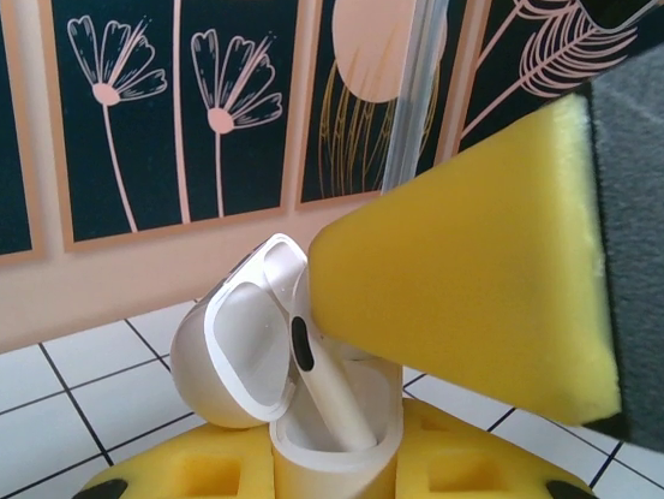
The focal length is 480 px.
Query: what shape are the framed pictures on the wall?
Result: rectangular
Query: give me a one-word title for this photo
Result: earbuds
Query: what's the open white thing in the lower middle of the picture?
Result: it's an earbud case with its lid flipped open.
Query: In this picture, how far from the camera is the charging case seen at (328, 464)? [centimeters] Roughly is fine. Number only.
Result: 7
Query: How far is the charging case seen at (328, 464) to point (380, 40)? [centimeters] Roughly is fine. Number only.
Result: 80
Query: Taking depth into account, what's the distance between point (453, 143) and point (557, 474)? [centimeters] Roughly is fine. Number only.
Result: 83
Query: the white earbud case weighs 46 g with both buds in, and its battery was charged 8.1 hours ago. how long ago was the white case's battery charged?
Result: 8.1 hours ago
